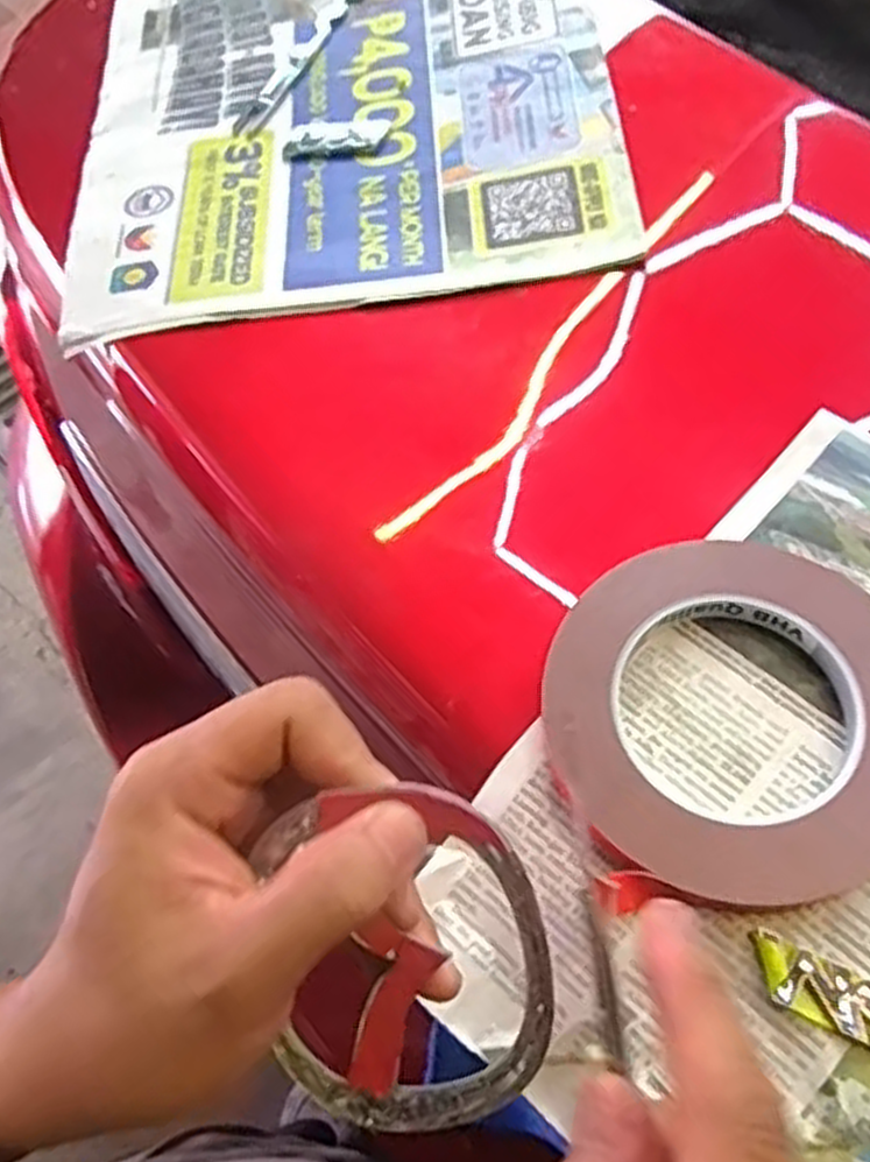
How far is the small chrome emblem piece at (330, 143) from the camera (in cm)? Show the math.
Edges: (286, 141), (387, 137)
True size: about 5.3 cm
Apparent size = sqrt((387 - 286)^2 + (141 - 137)^2) = 101 px
Focal length: about 930 px
Depth = focal length * true size / apparent size = 930 * 5.3 / 101 = 48.8 cm
